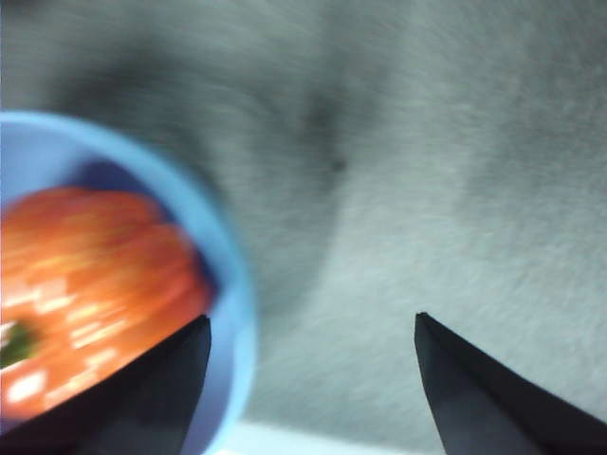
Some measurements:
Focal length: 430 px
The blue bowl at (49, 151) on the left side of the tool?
yes
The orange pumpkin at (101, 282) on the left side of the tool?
yes
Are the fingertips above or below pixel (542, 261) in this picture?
below
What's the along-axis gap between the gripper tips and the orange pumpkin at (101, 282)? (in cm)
1.1
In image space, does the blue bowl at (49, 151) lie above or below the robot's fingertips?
above
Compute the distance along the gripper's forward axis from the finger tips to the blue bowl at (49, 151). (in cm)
5.2
